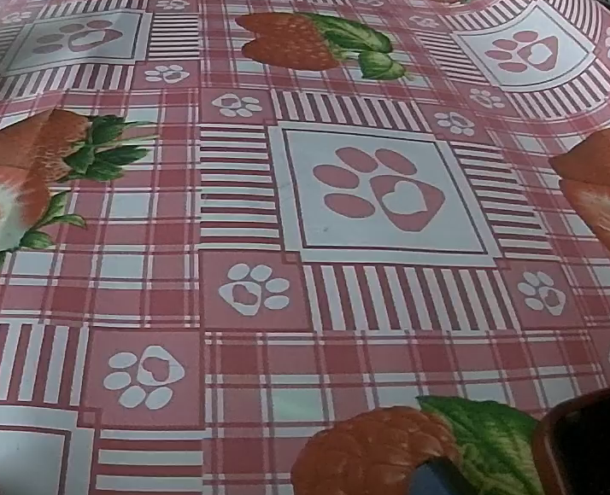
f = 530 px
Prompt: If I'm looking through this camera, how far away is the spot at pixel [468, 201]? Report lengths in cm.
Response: 19.5 cm.

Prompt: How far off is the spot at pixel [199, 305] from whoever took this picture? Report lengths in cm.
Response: 14.2 cm.

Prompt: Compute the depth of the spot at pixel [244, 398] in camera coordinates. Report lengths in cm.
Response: 12.5 cm.

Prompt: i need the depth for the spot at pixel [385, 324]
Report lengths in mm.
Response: 149 mm.

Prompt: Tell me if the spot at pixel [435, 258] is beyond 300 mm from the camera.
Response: Nope.

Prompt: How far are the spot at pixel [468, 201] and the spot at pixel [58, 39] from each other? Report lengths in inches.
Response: 8.6 in.

